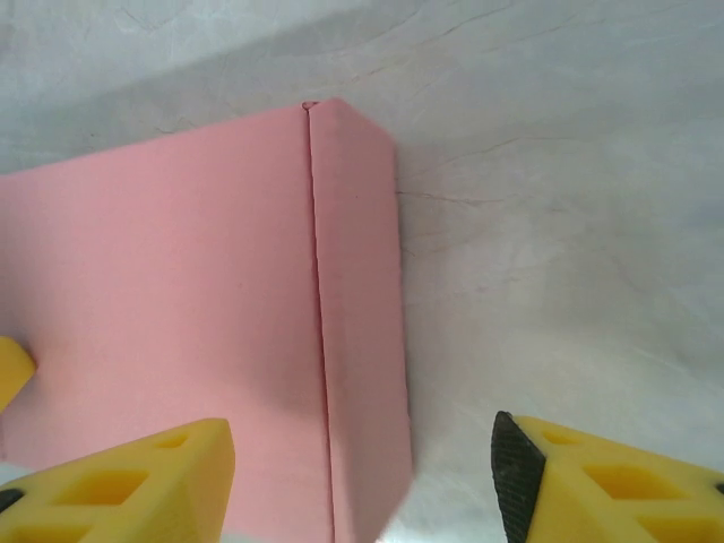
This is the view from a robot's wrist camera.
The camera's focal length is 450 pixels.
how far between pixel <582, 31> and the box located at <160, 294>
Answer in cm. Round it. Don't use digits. Thirteen centimetres.
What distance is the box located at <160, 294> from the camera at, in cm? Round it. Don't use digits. Twelve centimetres.
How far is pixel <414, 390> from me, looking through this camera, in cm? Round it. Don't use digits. Thirteen centimetres.
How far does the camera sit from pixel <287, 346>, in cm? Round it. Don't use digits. Ten centimetres.
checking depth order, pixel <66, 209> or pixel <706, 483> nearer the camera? Pixel <706, 483>.
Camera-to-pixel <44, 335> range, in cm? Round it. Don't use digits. Fourteen centimetres.
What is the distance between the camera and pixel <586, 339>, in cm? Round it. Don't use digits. Eleven centimetres.
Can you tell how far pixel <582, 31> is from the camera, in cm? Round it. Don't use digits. Eleven centimetres.
